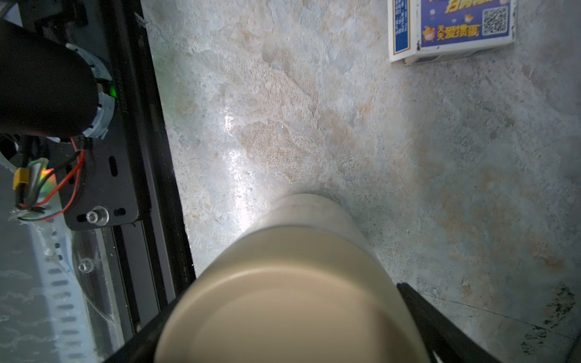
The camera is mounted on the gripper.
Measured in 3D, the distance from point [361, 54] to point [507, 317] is 223 millimeters.
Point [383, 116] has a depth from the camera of 158 millimeters.
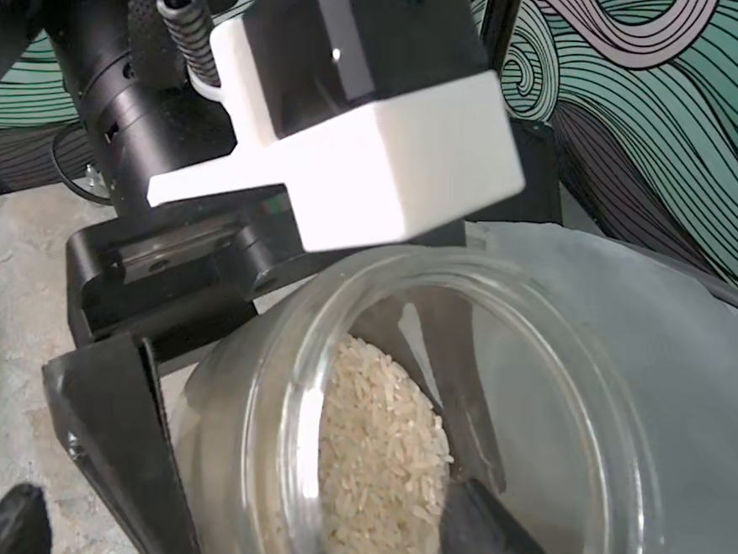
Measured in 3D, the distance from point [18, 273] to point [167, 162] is 600 millimeters.
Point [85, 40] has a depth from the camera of 167 millimeters.
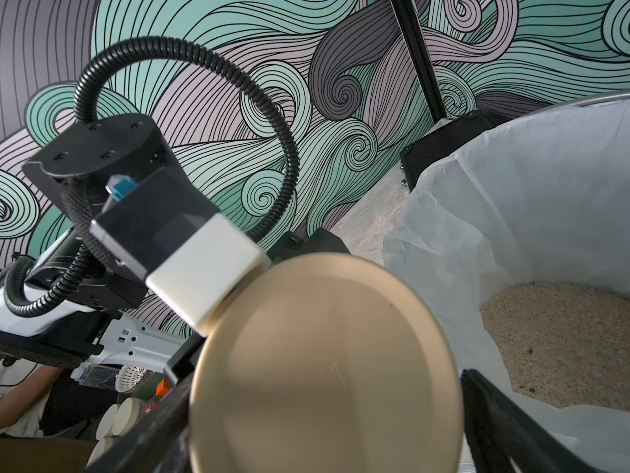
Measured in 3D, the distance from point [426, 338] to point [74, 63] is 686 millimeters.
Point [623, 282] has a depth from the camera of 293 millimeters.
